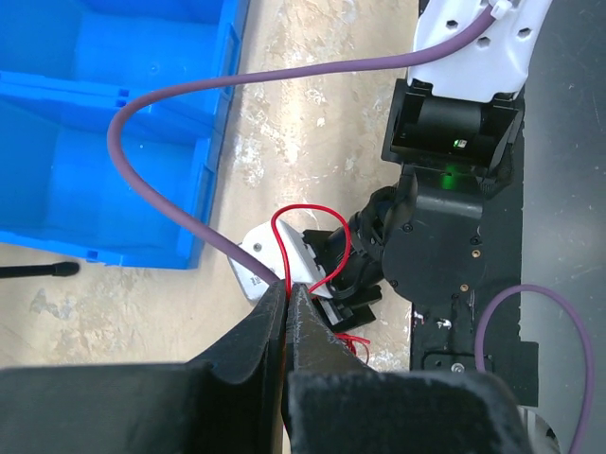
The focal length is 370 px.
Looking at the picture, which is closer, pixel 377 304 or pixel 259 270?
pixel 259 270

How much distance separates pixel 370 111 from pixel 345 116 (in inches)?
1.17

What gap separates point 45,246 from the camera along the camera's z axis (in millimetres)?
342

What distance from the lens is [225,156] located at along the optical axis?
439mm

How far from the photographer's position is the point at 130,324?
0.443 m

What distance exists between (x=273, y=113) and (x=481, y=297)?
0.311m

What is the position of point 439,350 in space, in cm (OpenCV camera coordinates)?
(14.1, 13.0, 39.6)

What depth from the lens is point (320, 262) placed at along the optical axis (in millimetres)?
286

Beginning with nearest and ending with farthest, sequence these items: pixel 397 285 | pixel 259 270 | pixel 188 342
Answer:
pixel 259 270 → pixel 397 285 → pixel 188 342

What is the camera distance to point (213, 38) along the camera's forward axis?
0.446 meters

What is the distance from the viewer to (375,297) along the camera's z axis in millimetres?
325

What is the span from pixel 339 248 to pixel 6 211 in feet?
1.257

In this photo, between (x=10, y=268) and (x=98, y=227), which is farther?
(x=98, y=227)

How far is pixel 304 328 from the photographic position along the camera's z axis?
3.76 inches

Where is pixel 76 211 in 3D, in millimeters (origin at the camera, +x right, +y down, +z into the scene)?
(-291, -23, 457)

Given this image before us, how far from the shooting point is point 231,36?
15.74 inches

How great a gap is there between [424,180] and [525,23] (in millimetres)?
85

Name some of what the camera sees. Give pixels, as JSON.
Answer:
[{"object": "single red wire", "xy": [305, 206]}]
